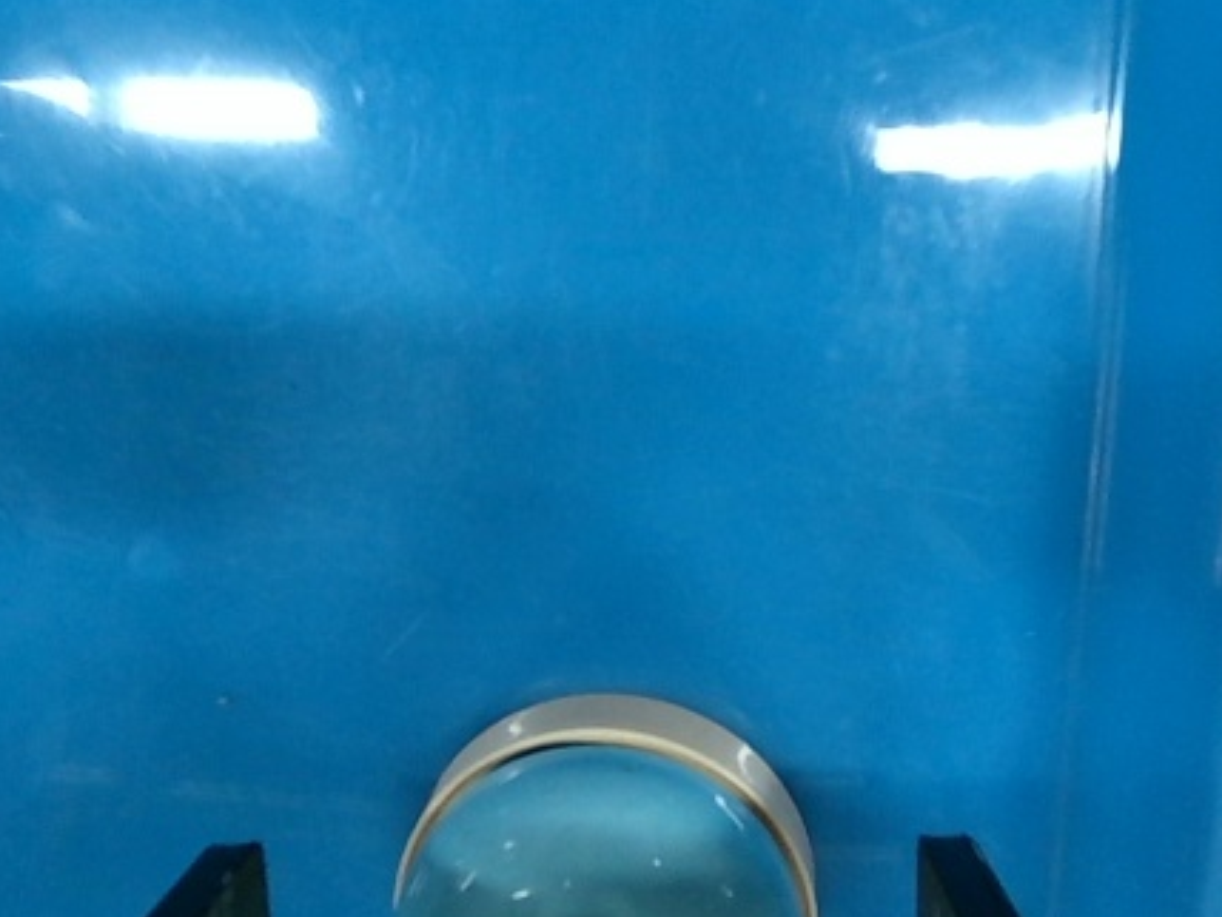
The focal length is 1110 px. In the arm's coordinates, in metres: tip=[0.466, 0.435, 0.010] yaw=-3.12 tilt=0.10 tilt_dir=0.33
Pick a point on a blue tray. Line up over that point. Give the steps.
Blue tray: pixel (756, 246)
Spot straight below the gripper: (592, 858)
Error right in the image ≈ 0.025 m
Error up in the image ≈ 0.089 m
Image right, in the arm's axes = (cos(yaw), sin(yaw)) = (cos(-3.12), sin(-3.12)) = (-1.000, -0.022)
Image up, in the arm's axes = (-sin(yaw), cos(yaw)) = (0.022, -1.000)
Move = error right · image right + error up · image up = 0.025 · (-1.000, -0.022) + 0.089 · (0.022, -1.000) = (-0.023, -0.090) m
Target = tip + move = (0.466, 0.435) + (-0.023, -0.090) = (0.443, 0.345) m
Distance to move = √((-0.023)² + (-0.090)²) = 0.093 m
Already lined up (within 0.02 m)? 0.093 ≥ 0.02, so no
